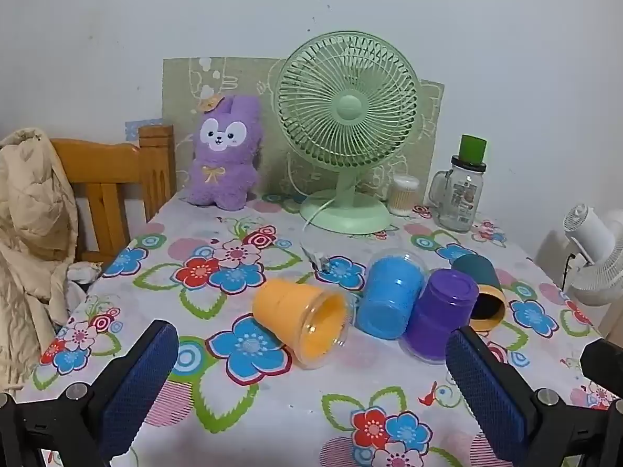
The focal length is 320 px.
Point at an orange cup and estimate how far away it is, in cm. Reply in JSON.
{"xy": [301, 321], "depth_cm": 26.0}
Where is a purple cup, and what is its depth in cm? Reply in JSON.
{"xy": [441, 316], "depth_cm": 27.8}
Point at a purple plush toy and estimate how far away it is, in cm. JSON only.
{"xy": [225, 156], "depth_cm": 55.9}
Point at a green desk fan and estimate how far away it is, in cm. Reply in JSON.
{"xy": [348, 127], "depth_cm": 43.6}
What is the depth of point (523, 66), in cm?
57.4
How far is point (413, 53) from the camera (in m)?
0.575
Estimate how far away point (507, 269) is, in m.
0.473
